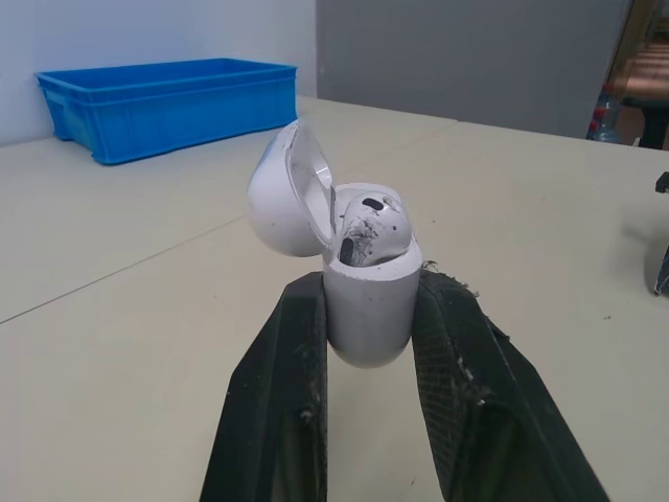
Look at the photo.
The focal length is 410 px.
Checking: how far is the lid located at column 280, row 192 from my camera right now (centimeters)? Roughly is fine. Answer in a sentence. The estimated depth of the lid located at column 280, row 192 from the camera is 7 cm.
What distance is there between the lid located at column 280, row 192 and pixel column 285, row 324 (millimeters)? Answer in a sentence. The direct distance between the lid located at column 280, row 192 and pixel column 285, row 324 works out to 22 mm.
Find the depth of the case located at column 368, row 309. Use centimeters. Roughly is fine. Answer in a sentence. The z-distance from the camera to the case located at column 368, row 309 is 8 cm.
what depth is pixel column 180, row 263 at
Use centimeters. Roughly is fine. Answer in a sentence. The depth of pixel column 180, row 263 is 28 cm.
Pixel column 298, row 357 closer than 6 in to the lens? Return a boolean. True
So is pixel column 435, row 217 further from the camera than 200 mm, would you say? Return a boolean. True
